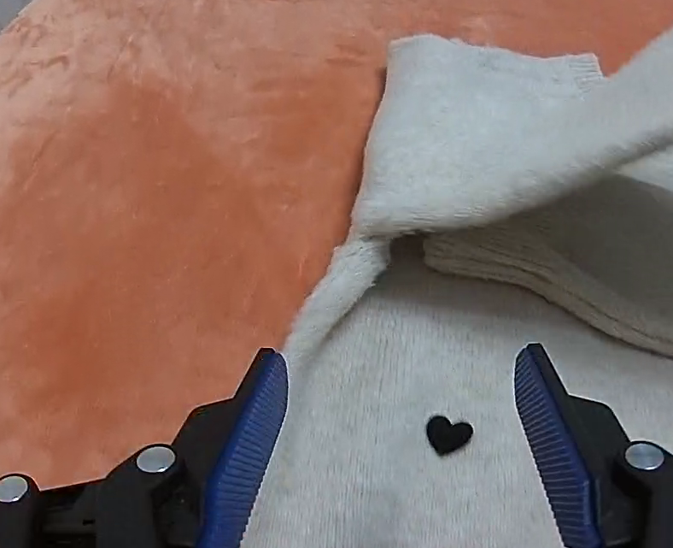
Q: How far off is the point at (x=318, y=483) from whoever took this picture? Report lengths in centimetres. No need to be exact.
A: 20
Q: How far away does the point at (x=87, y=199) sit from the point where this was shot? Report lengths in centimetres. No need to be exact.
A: 27
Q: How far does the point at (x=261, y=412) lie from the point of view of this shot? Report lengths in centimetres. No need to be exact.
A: 10
